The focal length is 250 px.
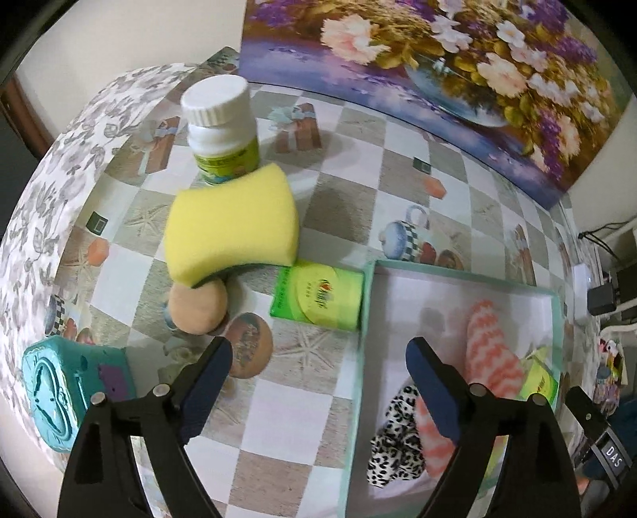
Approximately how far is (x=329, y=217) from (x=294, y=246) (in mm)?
80

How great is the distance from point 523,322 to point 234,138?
14.24 inches

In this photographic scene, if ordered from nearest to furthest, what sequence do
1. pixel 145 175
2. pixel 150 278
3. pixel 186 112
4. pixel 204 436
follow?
pixel 186 112 → pixel 204 436 → pixel 150 278 → pixel 145 175

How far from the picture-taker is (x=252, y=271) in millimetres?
198

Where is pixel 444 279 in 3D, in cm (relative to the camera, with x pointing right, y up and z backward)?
(11.7, -0.5, -20.4)

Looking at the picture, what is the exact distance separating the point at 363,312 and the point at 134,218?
235 mm

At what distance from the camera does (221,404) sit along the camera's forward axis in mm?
164

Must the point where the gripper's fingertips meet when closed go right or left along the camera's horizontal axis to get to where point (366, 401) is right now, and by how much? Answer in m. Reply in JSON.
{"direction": "right", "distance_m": 0.040}

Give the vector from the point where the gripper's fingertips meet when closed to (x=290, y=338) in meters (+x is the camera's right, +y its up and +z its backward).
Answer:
(-0.021, -0.016, -0.057)

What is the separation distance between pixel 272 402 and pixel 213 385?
0.331ft

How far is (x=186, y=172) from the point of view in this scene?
0.708 feet

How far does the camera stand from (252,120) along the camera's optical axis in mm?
159

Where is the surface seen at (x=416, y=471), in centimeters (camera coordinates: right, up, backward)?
(7.3, -14.5, -12.5)

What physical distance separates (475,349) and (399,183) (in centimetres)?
18.5

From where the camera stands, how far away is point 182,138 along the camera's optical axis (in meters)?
0.228

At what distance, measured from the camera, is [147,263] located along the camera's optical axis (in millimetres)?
185

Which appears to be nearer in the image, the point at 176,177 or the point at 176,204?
the point at 176,204

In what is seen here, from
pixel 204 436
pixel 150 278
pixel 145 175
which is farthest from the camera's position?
pixel 145 175

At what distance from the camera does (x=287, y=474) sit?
152mm

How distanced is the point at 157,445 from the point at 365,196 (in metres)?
0.245

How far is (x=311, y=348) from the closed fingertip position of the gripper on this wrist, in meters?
0.062

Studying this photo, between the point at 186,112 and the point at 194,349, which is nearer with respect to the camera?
the point at 186,112

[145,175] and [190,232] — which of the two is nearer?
[190,232]

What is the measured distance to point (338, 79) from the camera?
0.253 meters

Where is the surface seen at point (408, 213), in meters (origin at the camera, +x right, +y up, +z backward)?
(0.094, 0.062, -0.234)

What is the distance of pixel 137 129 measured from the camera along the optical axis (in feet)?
0.659

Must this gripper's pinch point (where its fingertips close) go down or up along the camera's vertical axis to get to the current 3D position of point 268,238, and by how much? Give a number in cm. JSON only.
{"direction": "up", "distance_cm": 5.6}
